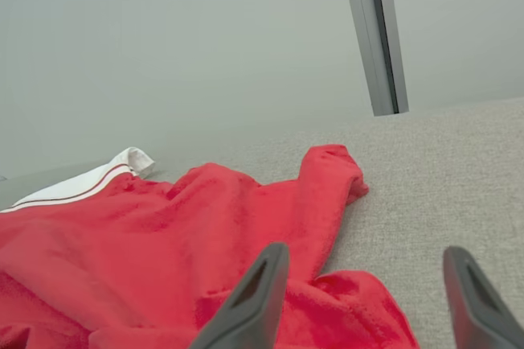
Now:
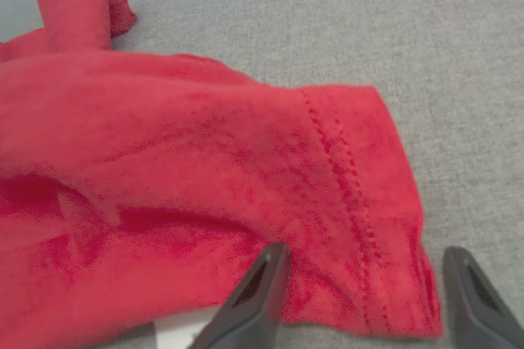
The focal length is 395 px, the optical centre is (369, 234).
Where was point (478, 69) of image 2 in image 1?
out of view
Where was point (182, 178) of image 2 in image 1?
out of view
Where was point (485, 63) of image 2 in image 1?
out of view
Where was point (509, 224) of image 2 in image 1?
out of view
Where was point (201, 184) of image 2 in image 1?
out of view
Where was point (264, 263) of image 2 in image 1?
on the gripper
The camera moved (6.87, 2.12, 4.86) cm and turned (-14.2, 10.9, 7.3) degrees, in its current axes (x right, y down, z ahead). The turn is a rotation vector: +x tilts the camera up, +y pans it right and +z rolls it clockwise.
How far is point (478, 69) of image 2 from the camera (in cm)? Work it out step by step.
In image 1: out of view, so can't triangulate
Depth by eye ≈ 14.4 cm
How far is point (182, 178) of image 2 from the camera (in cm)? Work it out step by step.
In image 1: out of view, so can't triangulate
Depth by eye ≈ 10.4 cm
